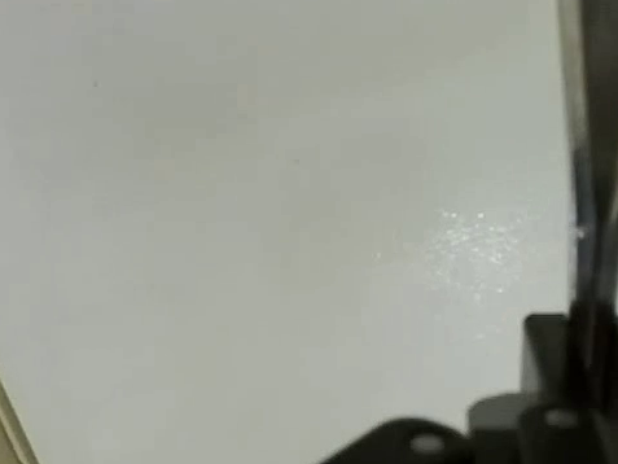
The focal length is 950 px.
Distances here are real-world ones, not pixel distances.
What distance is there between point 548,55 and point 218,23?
0.14 meters

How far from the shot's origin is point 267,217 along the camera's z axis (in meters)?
0.44

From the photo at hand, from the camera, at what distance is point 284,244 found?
44.0 centimetres

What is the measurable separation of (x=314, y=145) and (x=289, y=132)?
0.01m

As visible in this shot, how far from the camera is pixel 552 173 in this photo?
381mm

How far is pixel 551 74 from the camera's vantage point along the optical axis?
0.37 metres

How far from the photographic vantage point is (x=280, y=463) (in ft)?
1.58

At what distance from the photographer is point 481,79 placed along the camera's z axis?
0.38 metres

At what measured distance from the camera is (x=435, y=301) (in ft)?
1.38

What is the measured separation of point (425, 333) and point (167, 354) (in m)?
0.14

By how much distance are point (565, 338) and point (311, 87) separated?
275mm

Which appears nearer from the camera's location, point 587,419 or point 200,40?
point 587,419

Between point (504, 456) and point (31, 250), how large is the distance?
0.41 meters

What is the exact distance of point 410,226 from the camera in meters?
0.41

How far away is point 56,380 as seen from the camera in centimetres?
51.8

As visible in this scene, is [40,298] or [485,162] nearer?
[485,162]

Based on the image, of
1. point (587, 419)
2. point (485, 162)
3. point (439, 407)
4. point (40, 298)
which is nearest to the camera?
point (587, 419)

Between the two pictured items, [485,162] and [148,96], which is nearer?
[485,162]

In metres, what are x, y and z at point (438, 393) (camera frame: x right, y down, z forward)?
(0.060, 0.075, 0.433)

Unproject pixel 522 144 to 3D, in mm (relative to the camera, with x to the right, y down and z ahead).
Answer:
(87, -36, 382)

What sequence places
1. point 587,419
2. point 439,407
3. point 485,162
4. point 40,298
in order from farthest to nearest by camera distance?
point 40,298
point 439,407
point 485,162
point 587,419

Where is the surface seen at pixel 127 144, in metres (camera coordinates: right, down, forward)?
(-0.083, -0.040, 0.454)

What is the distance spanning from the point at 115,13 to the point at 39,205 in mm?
108
